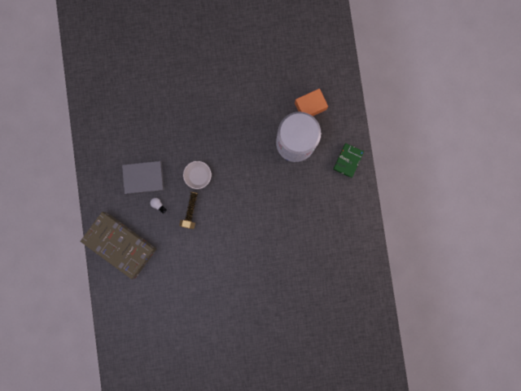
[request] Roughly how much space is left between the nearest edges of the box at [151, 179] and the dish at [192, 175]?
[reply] 4.1 cm.
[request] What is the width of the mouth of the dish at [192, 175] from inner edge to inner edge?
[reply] 4.9 cm.
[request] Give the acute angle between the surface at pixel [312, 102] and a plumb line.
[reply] 90°.
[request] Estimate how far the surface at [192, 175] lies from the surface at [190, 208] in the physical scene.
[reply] 6.6 cm.
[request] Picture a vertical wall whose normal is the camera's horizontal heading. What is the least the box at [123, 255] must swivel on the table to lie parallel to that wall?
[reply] 36°.
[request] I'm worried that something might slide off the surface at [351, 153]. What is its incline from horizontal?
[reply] 0°.
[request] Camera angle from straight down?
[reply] 4°.
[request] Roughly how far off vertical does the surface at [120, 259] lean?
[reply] 90°.
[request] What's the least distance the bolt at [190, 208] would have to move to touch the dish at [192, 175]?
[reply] 0.7 cm.
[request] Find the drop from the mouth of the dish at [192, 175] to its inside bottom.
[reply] 2.0 cm.
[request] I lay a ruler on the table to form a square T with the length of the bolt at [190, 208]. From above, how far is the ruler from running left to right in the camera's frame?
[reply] 11°.
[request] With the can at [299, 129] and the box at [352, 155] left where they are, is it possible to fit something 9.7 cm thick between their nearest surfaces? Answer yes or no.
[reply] No.
